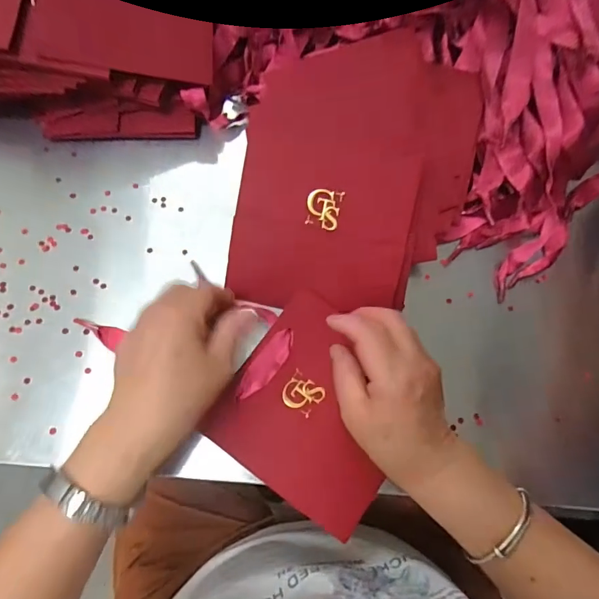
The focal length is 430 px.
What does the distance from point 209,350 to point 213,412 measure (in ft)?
0.21

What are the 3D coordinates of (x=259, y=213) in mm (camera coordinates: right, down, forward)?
(-32, -70, 348)

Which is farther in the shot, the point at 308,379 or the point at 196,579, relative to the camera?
the point at 196,579

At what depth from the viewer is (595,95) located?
0.37 m

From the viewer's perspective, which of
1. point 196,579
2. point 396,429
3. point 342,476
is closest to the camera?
point 396,429

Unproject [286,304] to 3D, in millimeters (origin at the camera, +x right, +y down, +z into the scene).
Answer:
(-10, 4, 353)

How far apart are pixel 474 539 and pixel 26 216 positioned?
44.2cm

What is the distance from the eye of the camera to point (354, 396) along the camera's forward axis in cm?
30.2

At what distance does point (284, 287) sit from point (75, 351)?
17.8 cm

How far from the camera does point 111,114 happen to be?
39.9 cm

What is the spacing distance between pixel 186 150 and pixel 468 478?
36.8cm

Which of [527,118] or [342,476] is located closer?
[342,476]

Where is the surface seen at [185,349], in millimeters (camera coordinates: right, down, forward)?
(-72, 32, 271)

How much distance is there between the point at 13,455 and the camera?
12.56 inches

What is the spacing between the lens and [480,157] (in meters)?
0.39

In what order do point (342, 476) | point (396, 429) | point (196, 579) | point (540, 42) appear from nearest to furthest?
point (396, 429) → point (342, 476) → point (540, 42) → point (196, 579)

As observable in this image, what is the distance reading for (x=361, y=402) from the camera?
0.30m

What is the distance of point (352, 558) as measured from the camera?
0.34 metres

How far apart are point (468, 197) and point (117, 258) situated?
318mm

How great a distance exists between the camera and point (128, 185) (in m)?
0.40

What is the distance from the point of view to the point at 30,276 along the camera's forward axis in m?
0.37

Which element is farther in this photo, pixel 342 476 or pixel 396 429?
pixel 342 476

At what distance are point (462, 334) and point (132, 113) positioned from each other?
1.615 ft
